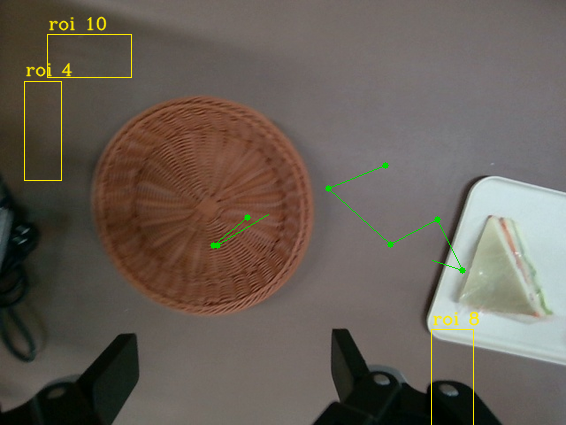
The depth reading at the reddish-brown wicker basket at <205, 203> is 495 millimeters.
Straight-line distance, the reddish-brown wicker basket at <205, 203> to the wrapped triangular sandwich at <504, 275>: 457 millimeters.
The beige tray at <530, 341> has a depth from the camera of 554 millimeters.
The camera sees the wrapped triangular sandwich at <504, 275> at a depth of 509 millimeters.
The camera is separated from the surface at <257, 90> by 478 millimeters.
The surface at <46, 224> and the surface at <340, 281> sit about 454 millimeters from each other.
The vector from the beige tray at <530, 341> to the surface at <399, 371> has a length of 218 millimeters.
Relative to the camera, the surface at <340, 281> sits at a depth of 533 millimeters.
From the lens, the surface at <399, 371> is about 565 millimeters away.
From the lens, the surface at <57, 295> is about 535 millimeters away.
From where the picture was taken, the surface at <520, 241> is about 516 millimeters away.
